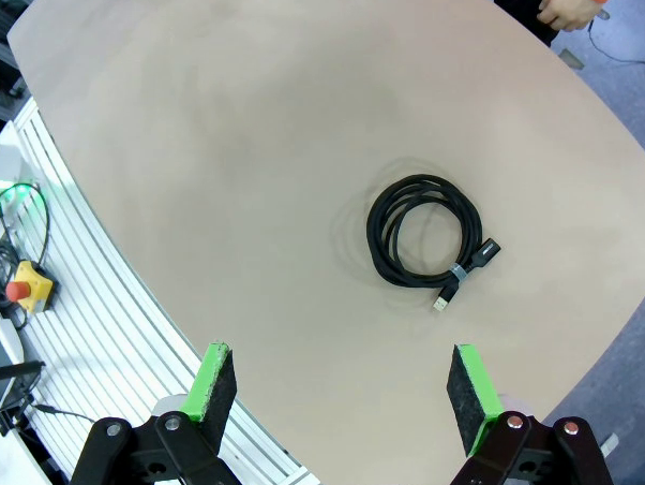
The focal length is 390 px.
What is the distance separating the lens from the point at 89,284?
2.079 ft

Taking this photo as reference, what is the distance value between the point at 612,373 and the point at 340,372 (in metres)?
1.37

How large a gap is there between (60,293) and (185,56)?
0.52 meters

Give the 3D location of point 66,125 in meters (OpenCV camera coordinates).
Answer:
(-0.408, -0.189, 0.503)

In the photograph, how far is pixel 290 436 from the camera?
414 mm

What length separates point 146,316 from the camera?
24.00 inches

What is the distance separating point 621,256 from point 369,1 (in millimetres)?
466

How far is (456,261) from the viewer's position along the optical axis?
1.316 feet

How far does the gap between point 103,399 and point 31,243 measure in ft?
1.21

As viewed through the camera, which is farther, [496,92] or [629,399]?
[629,399]

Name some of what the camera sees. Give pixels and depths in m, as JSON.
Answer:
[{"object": "small plug", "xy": [448, 294], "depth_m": 0.392}]

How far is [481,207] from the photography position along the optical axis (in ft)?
1.34

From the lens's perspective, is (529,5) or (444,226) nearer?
(444,226)

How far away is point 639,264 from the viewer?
37.2 cm

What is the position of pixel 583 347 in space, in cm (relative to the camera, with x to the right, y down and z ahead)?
(31.1, 12.3, 37.6)

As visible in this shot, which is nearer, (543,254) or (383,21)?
(543,254)

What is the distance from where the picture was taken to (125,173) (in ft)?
1.56

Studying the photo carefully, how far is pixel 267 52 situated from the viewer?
1.515ft
